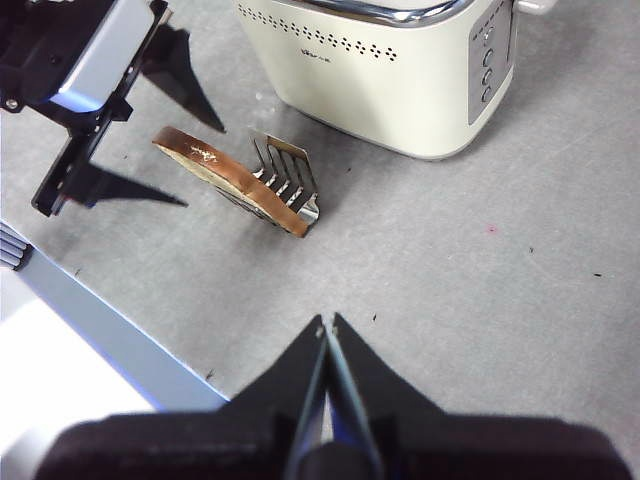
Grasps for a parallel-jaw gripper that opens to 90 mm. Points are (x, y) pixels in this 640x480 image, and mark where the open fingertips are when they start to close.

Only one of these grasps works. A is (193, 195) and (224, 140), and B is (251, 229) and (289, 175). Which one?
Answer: A

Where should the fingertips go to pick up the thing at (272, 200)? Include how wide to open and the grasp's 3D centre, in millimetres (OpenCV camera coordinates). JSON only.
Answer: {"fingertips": [[200, 190], [223, 147]], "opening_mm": 43, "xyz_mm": [-96, -58, 376]}

